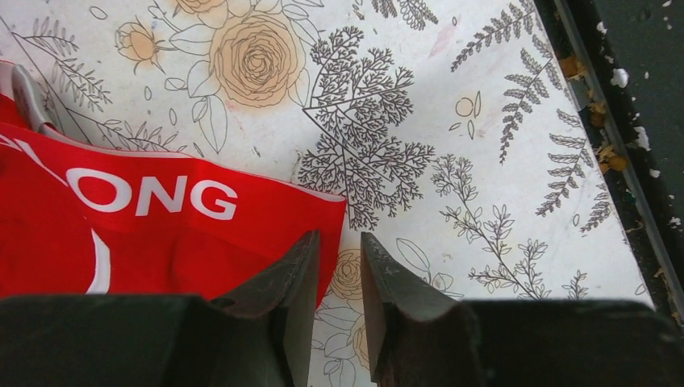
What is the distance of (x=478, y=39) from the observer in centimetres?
13.6

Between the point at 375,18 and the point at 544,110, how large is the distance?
0.08 metres

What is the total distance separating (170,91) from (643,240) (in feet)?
0.72

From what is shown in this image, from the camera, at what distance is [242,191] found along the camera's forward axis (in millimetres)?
157

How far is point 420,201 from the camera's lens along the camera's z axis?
0.15 metres

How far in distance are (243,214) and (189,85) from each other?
6.3 centimetres

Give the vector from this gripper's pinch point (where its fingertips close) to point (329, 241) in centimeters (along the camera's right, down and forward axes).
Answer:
(-0.4, 0.2, 1.1)

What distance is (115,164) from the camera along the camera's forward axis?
0.14m

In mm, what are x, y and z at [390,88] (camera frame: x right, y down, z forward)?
(20, -45, 144)

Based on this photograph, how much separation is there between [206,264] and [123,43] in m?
0.11

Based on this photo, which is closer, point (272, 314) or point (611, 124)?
point (272, 314)

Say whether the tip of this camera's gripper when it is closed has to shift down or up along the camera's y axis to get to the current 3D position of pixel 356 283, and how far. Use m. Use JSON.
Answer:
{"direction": "down", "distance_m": 0.023}

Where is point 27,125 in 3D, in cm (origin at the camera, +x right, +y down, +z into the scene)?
(-14.7, -3.3, 16.0)

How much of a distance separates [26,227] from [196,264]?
0.09m

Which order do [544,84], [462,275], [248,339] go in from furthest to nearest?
1. [462,275]
2. [544,84]
3. [248,339]

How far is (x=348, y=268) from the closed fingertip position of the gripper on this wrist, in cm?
2.3

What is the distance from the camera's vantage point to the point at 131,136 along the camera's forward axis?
16.5 cm

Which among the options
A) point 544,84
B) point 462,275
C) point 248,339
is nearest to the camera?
point 248,339

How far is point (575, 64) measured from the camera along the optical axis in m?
0.14

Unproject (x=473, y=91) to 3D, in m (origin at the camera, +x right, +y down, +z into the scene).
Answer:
(0.053, -0.043, 0.140)

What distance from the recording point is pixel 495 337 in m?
0.03

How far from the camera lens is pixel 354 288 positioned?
0.549 ft

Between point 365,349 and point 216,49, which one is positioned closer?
point 216,49

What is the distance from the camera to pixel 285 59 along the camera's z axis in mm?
147

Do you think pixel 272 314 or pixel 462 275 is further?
pixel 462 275

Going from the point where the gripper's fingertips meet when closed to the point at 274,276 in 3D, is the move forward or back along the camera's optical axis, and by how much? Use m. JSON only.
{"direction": "back", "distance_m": 0.057}

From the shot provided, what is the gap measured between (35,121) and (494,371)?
0.687 ft
